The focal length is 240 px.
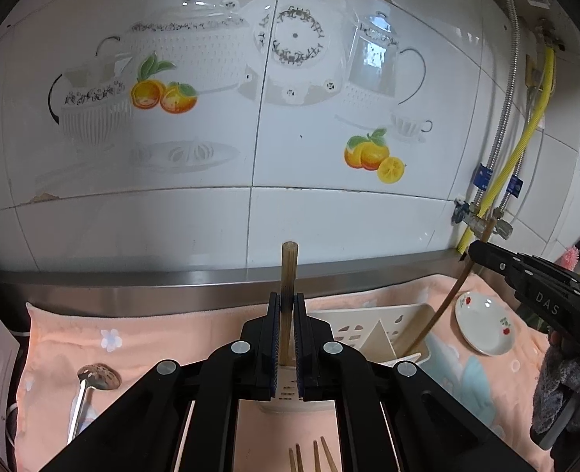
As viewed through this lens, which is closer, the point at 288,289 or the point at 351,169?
the point at 288,289

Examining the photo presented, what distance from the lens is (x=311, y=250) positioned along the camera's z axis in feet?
1.05

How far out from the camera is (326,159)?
0.25m

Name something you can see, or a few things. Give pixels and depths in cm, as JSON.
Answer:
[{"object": "towel", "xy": [167, 338], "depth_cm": 26.8}, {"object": "upright chopstick", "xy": [288, 283], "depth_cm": 11.2}, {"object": "caddy", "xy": [366, 326], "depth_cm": 24.7}]

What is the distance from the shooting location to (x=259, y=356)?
75mm

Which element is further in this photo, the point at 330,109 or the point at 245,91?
the point at 330,109

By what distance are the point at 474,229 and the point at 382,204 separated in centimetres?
20.5

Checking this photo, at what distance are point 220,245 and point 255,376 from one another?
0.732 feet

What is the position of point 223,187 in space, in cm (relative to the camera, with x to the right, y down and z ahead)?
(-6.8, -5.0, 23.9)

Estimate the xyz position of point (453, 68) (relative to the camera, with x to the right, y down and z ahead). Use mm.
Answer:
(231, -237, 215)

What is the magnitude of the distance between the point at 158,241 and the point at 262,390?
23.7 cm

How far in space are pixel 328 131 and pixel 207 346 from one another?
0.30m

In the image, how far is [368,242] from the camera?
34.4 cm

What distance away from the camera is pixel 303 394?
6.4 cm

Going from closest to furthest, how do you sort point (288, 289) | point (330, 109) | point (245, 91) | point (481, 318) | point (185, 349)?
point (288, 289) < point (245, 91) < point (330, 109) < point (185, 349) < point (481, 318)

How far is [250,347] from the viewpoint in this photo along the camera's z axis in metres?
0.08

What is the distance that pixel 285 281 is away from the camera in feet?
0.36

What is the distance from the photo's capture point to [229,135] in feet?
0.69
